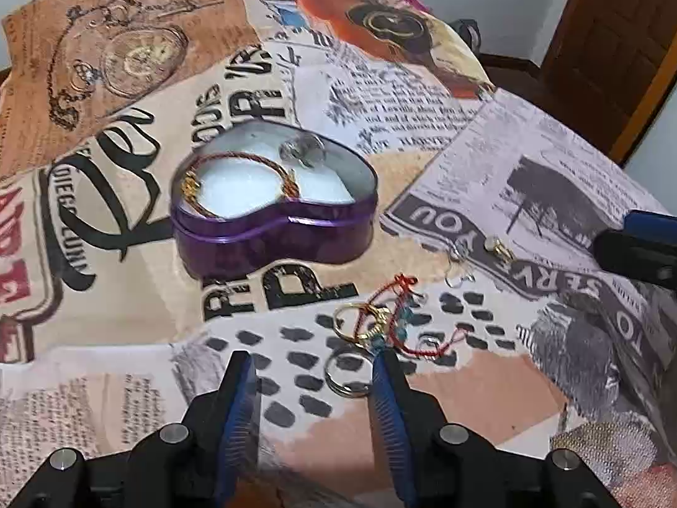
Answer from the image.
Would shoving the pearl earring leftward bring it closer to the middle of the picture?
yes
If the camera wanted to lean toward the pearl earring, which way would it lean, left or right?
right
